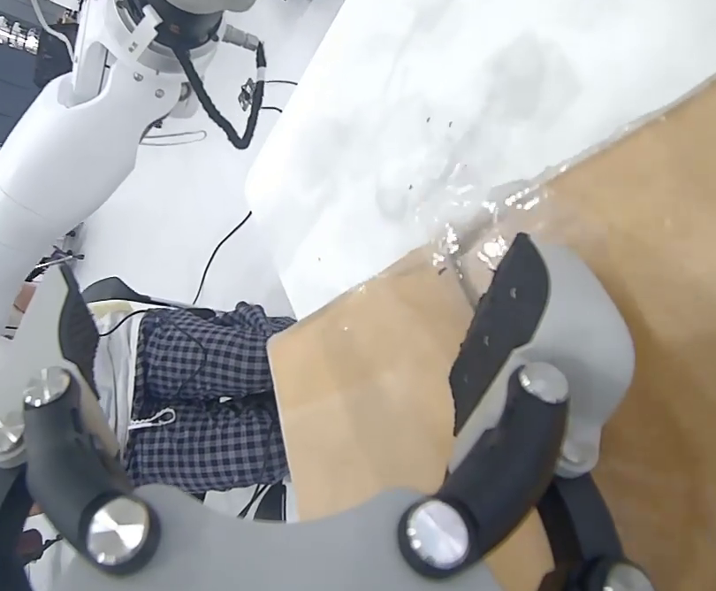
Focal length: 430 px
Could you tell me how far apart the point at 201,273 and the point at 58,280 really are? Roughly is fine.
Close to 183 cm.
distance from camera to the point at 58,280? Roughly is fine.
Looks like 10 cm.
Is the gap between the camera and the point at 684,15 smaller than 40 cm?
Yep
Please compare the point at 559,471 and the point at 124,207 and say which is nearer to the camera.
The nearer one is the point at 559,471.
